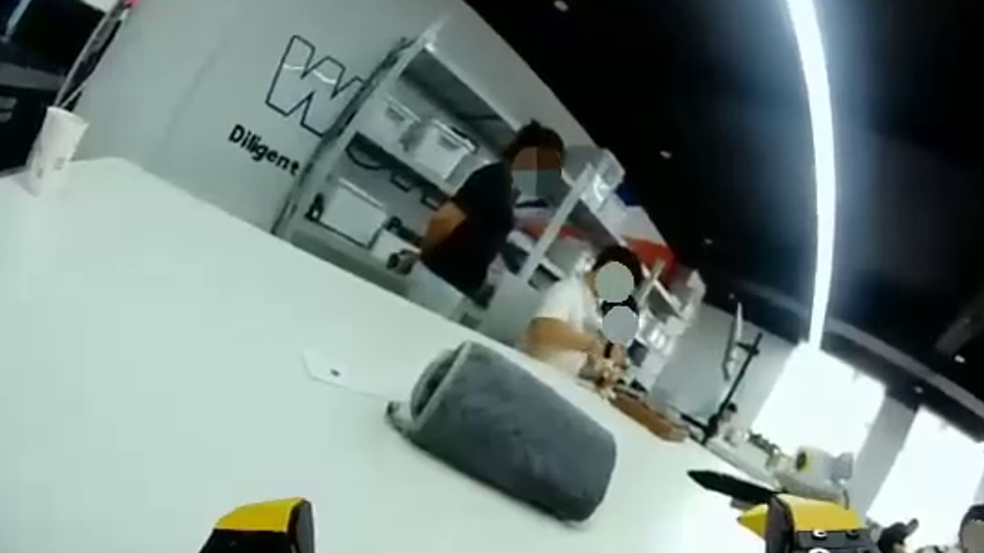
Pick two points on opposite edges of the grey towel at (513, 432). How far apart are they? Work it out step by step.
True size ≈ 19.7 cm
Endpoints: (420, 378), (606, 486)
Apparent size = √((606 − 420)² + (486 − 378)²) = 215 px
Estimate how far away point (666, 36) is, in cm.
190.1
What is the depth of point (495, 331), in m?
1.890
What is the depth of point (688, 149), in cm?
299.0
